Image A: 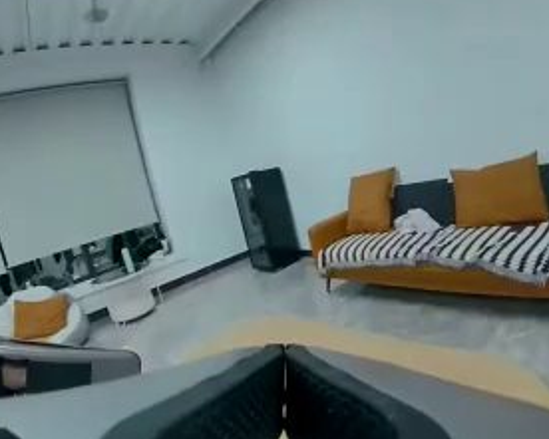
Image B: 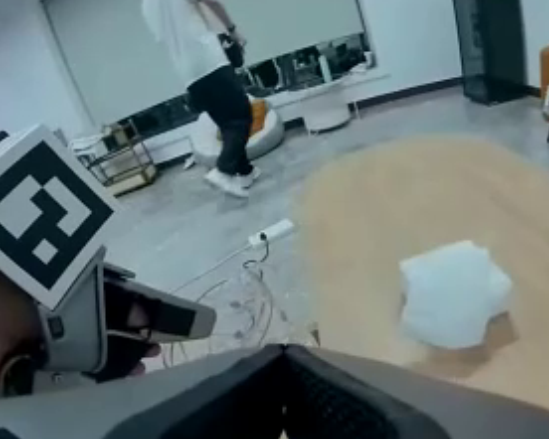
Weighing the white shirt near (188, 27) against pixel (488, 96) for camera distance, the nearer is the white shirt near (188, 27).
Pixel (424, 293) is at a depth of 28cm.
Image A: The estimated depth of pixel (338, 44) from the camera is 211cm.
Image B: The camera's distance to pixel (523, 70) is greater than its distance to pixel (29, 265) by 170cm.
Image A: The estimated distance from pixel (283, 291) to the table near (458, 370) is 199cm.
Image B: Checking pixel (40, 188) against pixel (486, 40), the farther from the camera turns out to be pixel (486, 40).
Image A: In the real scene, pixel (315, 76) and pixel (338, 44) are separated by 36cm, point to point.
